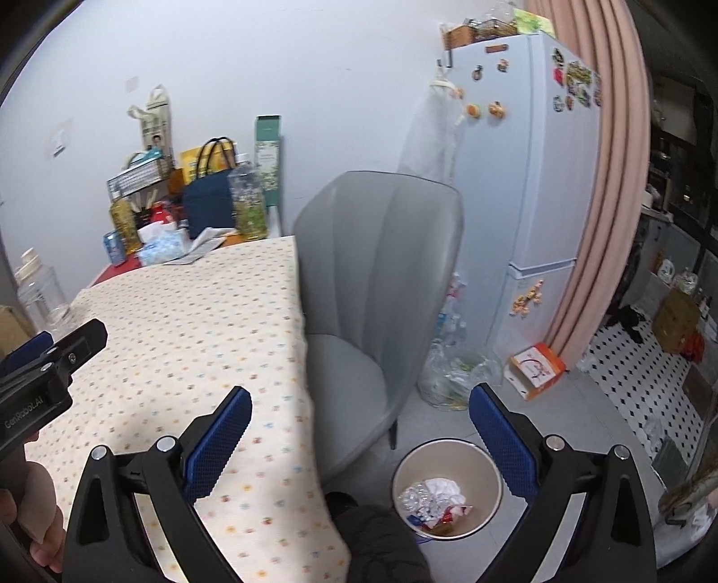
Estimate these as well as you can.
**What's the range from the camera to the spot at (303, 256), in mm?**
731 mm

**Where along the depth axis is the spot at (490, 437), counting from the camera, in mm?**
87 mm

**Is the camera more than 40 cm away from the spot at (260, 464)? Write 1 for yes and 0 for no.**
0

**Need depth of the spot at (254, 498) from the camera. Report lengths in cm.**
19.3 cm

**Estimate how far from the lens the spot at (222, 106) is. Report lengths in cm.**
73.7 cm

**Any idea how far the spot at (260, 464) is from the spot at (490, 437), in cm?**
22.4 cm

